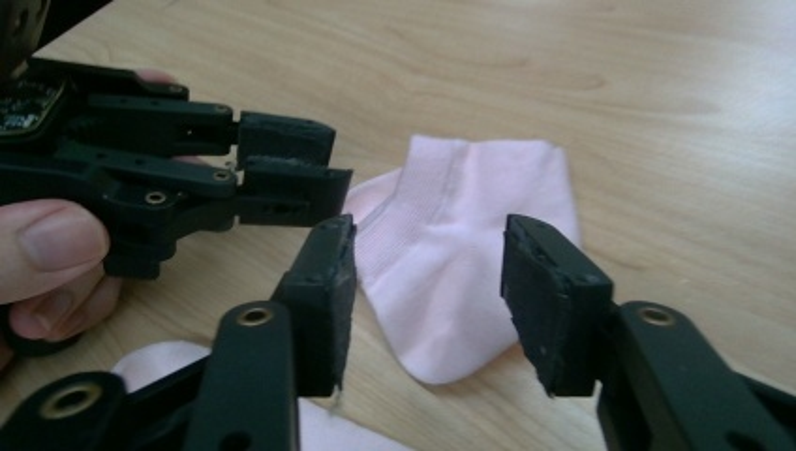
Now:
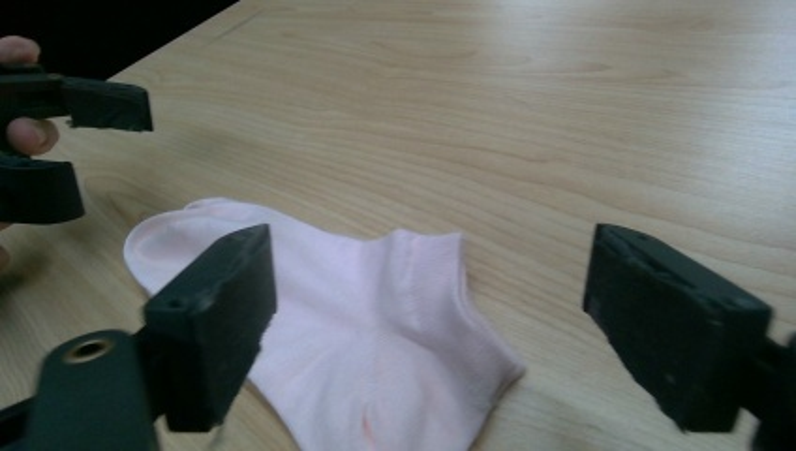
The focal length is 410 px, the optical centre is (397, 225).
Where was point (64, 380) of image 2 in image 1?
on the gripper
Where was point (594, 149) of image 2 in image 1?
[708, 254]
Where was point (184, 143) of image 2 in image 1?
hidden
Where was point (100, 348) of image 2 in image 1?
on the gripper
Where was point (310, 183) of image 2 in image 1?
hidden
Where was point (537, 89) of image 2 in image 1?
[619, 136]
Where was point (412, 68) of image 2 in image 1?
[442, 79]
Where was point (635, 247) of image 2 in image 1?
on the gripper
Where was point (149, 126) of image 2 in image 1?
moved
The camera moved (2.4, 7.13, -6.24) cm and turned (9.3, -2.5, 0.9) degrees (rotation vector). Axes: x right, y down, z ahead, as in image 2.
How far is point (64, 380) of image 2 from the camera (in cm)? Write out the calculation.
Same point in image 1: it moves with the camera, so can't triangulate
Depth by eye ≈ 5.4 cm
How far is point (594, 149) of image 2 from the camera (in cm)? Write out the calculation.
Same point in image 1: (708, 254)
Lens distortion: small
With the camera's turn undone = (708, 254) rotated by (-9.3, 2.5, -0.9) degrees = (746, 319)
Shift in y = 319 − 149 = 170 px
Pixels from centre = 319 − 225 = 94 px
Depth = (focal length × move down − pixels from centre × move ahead) / shift = (410 × 7.13 − 94 × (-6.24)) / 170 = (2923.3 − (-586.56)) / 170 = 3509.86 / 170 = 20.6 cm
